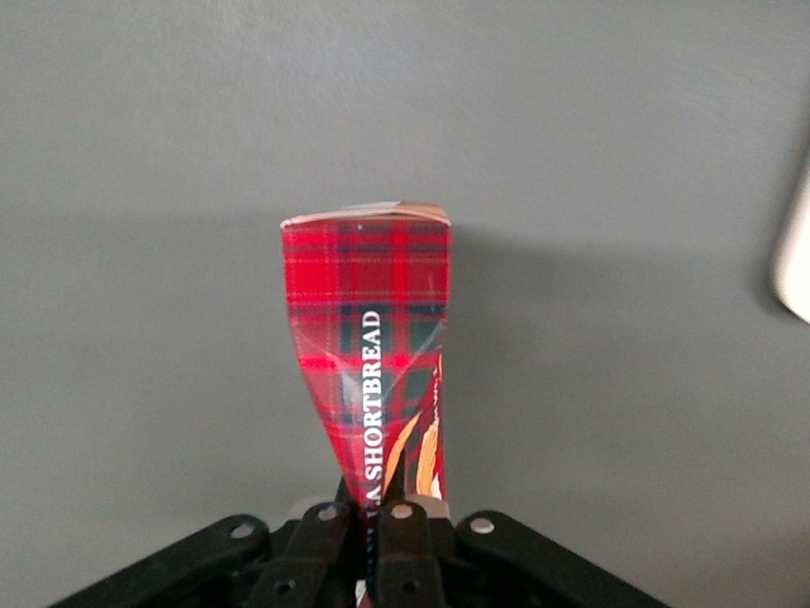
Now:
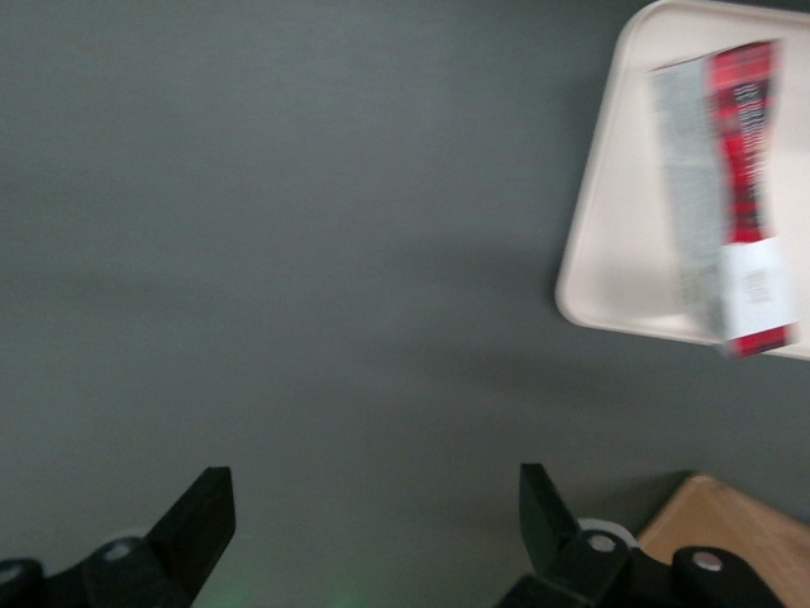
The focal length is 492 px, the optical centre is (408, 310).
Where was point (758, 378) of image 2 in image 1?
out of view
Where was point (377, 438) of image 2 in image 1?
[517, 490]
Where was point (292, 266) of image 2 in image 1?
hidden
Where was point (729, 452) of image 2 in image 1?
out of view
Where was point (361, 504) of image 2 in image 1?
hidden
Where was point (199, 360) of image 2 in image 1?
[268, 407]
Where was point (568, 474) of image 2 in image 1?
[765, 512]
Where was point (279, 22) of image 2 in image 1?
out of view
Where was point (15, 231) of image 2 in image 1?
out of view
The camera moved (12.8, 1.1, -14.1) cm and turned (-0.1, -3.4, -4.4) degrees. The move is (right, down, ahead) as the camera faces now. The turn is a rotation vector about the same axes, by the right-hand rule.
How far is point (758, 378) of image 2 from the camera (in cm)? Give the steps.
Match in image 1: out of view, so can't triangulate
Depth by eye: about 47.0 cm
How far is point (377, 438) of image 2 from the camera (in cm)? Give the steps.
Match in image 1: (517, 490)
Lens distortion: small
With the camera's turn undone = (517, 490) rotated by (0.1, 3.4, 4.4) degrees = (534, 501)
Disparity in x = 534 - 377 = 157 px
Pixels from centre = 534 - 408 = 126 px
Depth = (focal length * move right - pixels from centre * move ahead) / disparity = (492 * 12.8 - 126 * (-14.1)) / 157 = (6297.6 - (-1776.6)) / 157 = 8074.2 / 157 = 51.4 cm
